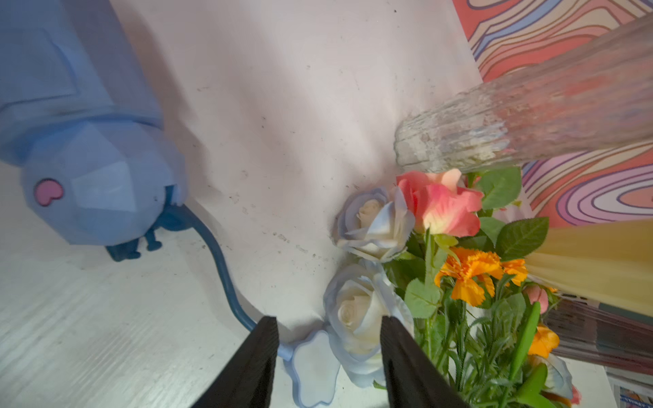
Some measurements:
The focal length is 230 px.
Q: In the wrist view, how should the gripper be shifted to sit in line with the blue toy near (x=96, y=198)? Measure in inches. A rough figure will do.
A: left: 3, then up: 2
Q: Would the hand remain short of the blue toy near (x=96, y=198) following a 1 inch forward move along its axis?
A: Nope
